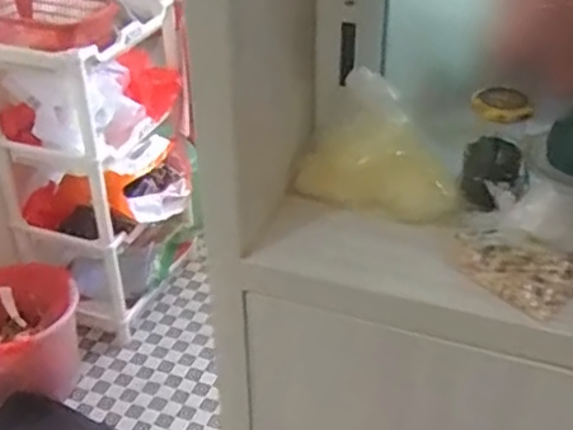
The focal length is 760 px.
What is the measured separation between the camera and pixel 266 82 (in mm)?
701

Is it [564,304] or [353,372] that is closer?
[564,304]

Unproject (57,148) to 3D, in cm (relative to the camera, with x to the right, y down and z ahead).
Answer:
(-50.1, -14.6, 167.2)

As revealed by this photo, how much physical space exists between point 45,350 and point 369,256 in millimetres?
1078

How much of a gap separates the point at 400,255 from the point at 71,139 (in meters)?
1.113

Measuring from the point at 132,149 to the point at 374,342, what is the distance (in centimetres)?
113.7

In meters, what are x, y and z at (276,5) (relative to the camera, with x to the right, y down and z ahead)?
(-0.009, -0.184, 0.671)

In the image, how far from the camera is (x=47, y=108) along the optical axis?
1.641 metres

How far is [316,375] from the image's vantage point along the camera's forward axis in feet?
2.559

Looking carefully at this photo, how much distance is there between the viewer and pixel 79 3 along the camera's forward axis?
1.781 meters

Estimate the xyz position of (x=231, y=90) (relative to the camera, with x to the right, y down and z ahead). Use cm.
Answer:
(-4.5, -10.3, 63.4)

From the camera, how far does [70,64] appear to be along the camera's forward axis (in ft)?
4.967

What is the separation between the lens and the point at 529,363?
2.245 ft

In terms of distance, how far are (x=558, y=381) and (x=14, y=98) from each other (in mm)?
1376

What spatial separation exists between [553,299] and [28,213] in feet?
5.002

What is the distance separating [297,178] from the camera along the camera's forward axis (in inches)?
32.07

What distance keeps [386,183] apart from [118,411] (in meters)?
1.145

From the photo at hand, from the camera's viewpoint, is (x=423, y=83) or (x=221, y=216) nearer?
(x=221, y=216)

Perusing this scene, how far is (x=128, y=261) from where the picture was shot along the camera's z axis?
197.1 centimetres

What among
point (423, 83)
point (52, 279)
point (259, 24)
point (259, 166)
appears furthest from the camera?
point (52, 279)

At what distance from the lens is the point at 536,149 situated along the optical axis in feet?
2.358

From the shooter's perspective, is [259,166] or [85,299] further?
[85,299]

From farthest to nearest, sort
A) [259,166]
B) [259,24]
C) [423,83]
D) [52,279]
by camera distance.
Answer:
[52,279] > [423,83] > [259,166] > [259,24]
